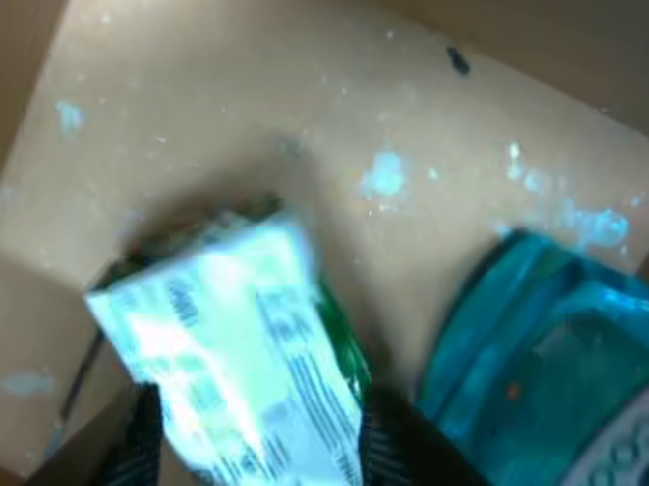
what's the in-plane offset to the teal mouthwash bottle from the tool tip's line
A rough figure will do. 6cm right; 1cm down
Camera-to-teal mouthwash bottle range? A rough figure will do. 10cm
